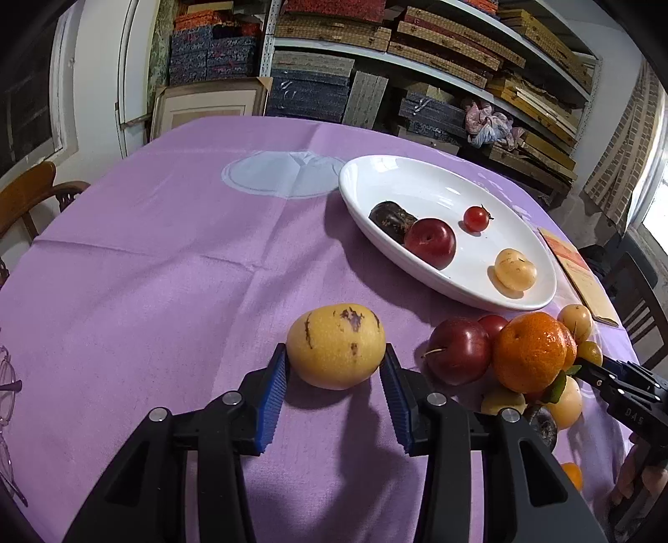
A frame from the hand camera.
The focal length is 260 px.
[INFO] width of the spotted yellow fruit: 4.3 centimetres
